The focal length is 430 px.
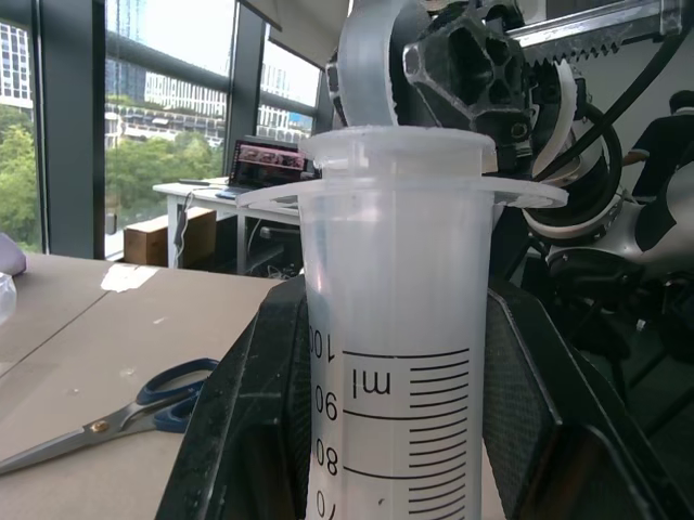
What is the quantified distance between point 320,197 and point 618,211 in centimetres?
28.4

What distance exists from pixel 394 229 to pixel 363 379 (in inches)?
1.01

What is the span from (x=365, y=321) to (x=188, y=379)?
0.312m

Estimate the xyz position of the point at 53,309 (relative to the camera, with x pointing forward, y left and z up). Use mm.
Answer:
(445, 308, -52)

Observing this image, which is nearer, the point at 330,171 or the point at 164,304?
the point at 330,171

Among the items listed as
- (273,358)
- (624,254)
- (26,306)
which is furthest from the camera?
(26,306)

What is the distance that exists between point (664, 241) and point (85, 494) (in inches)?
14.61

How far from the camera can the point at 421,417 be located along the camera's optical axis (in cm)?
7.2

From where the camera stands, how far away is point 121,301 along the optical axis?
0.485 meters

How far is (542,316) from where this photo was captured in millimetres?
75

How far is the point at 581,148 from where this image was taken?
0.201 meters

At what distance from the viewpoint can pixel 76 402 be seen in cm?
30.2

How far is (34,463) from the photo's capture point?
244 mm

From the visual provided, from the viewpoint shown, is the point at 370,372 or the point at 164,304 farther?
the point at 164,304

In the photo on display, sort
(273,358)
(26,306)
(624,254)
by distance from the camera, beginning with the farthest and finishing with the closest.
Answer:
(26,306), (624,254), (273,358)

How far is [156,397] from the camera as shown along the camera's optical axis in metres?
0.300

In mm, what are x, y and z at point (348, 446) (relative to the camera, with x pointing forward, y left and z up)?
(74, 0, -32)

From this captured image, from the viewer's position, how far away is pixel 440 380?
0.072 m

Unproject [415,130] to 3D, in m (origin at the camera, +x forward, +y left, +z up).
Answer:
(0.070, -0.011, 0.021)

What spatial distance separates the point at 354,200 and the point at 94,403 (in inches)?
12.43

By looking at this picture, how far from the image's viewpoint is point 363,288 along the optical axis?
7.1cm

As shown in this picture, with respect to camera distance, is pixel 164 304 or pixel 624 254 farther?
pixel 164 304

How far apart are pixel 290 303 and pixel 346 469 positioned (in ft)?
0.102
